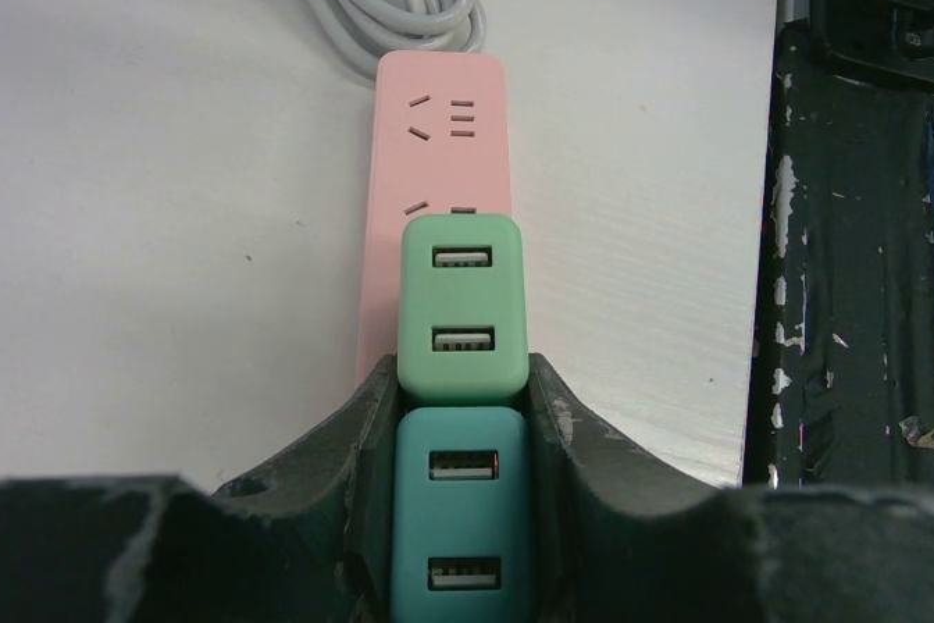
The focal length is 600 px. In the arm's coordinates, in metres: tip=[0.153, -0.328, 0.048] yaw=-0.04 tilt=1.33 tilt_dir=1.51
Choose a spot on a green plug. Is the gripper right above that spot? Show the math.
Green plug: pixel (462, 303)
Where the gripper would land: (467, 366)
Error right in the picture ≈ -0.003 m
Error up in the picture ≈ 0.002 m
Picture right, in the arm's axes = (cos(yaw), sin(yaw)) = (cos(-0.04), sin(-0.04)) = (0.999, -0.040)
Picture up, in the arm's axes = (-sin(yaw), cos(yaw)) = (0.040, 0.999)
Move = error right × picture right + error up × picture up = -0.003 × (0.999, -0.040) + 0.002 × (0.040, 0.999) = (-0.003, 0.002) m
Target = tip + move = (0.153, -0.328) + (-0.003, 0.002) = (0.150, -0.326) m
Length of the move = √((-0.003)² + 0.002²) = 0.004 m
Lined up (within 0.02 m)? 0.004 < 0.02, so yes
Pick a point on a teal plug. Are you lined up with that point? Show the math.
Teal plug: pixel (460, 512)
Where the gripper would land: (467, 366)
Error right in the picture ≈ -0.003 m
Error up in the picture ≈ -0.037 m
Picture right, in the arm's axes = (cos(yaw), sin(yaw)) = (cos(-0.04), sin(-0.04)) = (0.999, -0.040)
Picture up, in the arm's axes = (-sin(yaw), cos(yaw)) = (0.040, 0.999)
Move = error right × picture right + error up × picture up = -0.003 × (0.999, -0.040) + (-0.037) × (0.040, 0.999) = (-0.004, -0.037) m
Target = tip + move = (0.153, -0.328) + (-0.004, -0.037) = (0.149, -0.365) m
Length of the move = √((-0.004)² + (-0.037)²) = 0.037 m
Lined up (within 0.02 m)? 0.037 ≥ 0.02, so no
